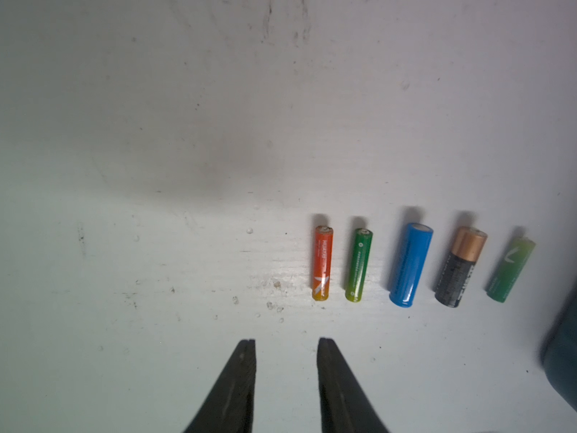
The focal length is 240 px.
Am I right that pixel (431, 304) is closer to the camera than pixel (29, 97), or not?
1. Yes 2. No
2
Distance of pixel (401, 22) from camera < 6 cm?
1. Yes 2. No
2
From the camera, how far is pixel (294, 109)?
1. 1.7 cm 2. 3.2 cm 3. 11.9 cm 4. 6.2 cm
3
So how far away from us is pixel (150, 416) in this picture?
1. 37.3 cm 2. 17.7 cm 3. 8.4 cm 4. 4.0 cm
2
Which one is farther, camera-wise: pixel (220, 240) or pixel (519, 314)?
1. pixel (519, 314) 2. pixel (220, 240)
1
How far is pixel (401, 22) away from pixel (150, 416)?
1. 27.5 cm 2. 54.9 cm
1
